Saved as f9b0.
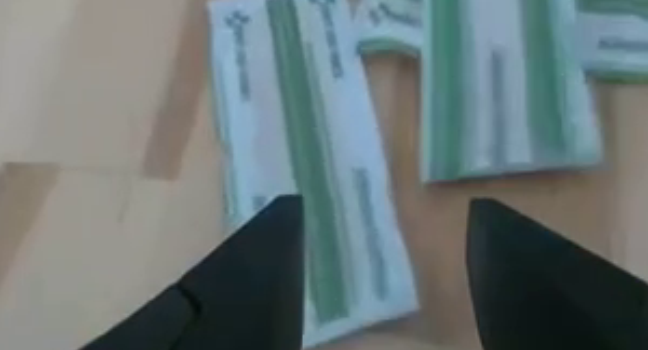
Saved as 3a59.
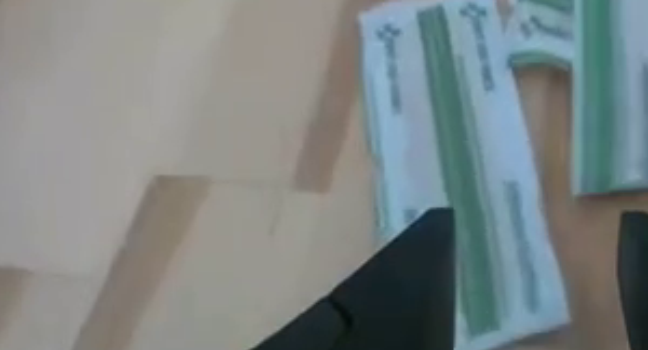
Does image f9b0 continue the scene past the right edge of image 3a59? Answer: yes
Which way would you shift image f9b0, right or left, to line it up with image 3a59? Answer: right
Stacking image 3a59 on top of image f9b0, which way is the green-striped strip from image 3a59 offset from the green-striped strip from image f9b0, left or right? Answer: right
